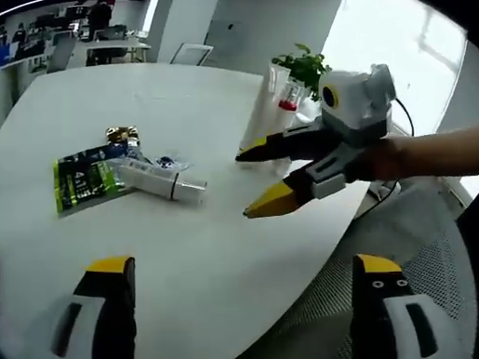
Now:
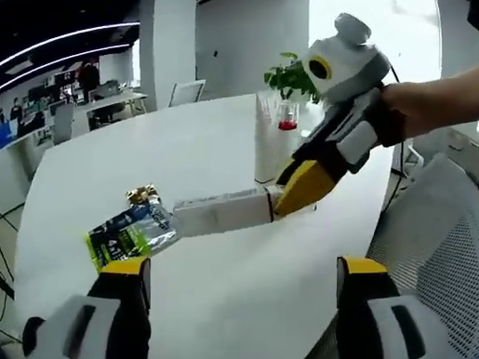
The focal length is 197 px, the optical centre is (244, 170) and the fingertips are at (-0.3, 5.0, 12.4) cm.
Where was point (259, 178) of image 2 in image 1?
[244, 146]
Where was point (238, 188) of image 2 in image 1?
[220, 153]
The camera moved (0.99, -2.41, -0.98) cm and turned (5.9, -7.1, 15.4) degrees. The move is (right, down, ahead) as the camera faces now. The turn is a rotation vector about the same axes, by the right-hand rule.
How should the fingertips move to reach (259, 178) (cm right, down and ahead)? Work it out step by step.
In image 1: (244, 146)
Lens distortion: small
With the camera's turn undone = (244, 146) rotated by (-5.9, 7.1, -15.4) degrees = (264, 164)
Parallax in y = 164 − 178 = -14 px
Pixels from centre = 164 − 170 = -6 px
Depth = (focal length × move down − pixels from centre × move ahead) ÷ parallax = (197 × (-2.41) − (-6) × (-0.98)) ÷ (-14) = (-474.77 − 5.88) ÷ (-14) = -480.65 ÷ (-14) = 34.3 cm
Right of the camera = (x − centre x) × depth ÷ focal length = (259 − 244) × 34.3 ÷ 197 = 2.6 cm
Down from the camera = (y − centre y) × depth ÷ focal length = (178 − 170) × 34.3 ÷ 197 = 1.4 cm
Offset = (right, down, depth) − fingertips = (2.6, 1.4, 34.3) − (-0.3, 5.0, 12.4) = (2.9, -3.6, 21.9) cm
Between the fingers? no
